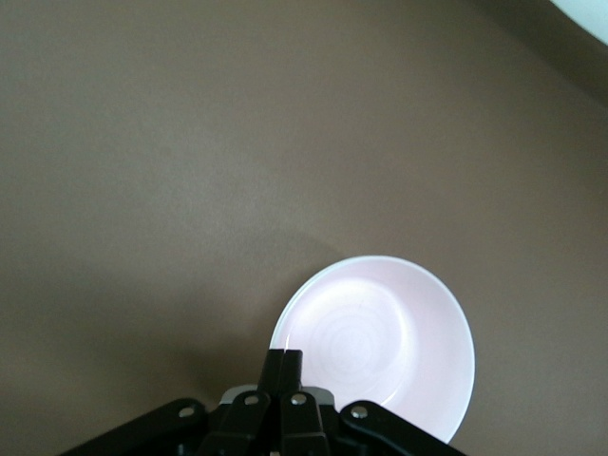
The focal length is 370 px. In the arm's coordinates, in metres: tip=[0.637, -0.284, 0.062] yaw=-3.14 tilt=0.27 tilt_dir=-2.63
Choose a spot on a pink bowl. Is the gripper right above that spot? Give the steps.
Pink bowl: pixel (379, 343)
Spot straight below the gripper: (265, 336)
Offset right in the image ≈ 0.071 m
Offset up in the image ≈ -0.006 m
Image right, in the arm's axes = (cos(yaw), sin(yaw)) = (cos(-3.14), sin(-3.14)) = (-1.000, -0.002)
Image up, in the arm's axes = (-sin(yaw), cos(yaw)) = (0.002, -1.000)
Move = offset right · image right + offset up · image up = 0.071 · (-1.000, -0.002) + (-0.006) · (0.002, -1.000) = (-0.071, 0.006) m
Target = tip + move = (0.637, -0.284) + (-0.071, 0.006) = (0.566, -0.278) m
Distance to move = √((-0.071)² + 0.006²) = 0.071 m
Lined up (within 0.02 m)? 0.071 ≥ 0.02, so no
